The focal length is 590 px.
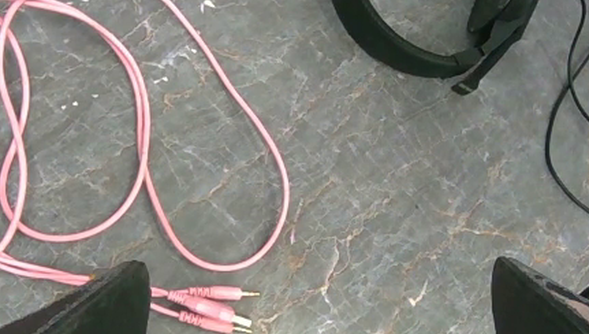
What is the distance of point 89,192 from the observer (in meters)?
0.369

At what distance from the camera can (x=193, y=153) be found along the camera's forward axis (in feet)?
1.310

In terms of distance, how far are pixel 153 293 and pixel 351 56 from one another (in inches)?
9.42

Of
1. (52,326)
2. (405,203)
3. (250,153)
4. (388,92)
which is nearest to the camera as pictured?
(52,326)

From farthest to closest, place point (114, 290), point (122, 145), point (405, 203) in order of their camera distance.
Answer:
point (405, 203) → point (122, 145) → point (114, 290)

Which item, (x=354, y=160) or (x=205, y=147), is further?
(x=354, y=160)

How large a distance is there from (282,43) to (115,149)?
0.150 metres

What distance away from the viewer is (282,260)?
1.289 ft

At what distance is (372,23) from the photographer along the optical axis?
45.3 cm

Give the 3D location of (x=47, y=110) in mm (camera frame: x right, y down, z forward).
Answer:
(-153, -35, 378)

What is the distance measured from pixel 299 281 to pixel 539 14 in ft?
1.185

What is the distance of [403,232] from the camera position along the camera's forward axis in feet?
1.411

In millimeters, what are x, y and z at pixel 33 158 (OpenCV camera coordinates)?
(-157, -5, 366)

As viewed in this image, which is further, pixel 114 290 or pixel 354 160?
pixel 354 160

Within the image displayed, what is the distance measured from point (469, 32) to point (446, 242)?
198 millimetres

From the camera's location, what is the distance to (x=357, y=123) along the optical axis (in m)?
0.449

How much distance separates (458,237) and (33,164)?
11.75 inches

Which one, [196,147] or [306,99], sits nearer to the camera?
[196,147]

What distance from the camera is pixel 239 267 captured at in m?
0.380

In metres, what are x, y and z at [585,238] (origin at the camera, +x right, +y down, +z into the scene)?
(0.247, 0.061, 0.485)

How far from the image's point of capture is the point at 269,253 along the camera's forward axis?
1.286ft

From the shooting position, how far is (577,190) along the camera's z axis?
0.500m

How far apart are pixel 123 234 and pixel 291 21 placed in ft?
0.681
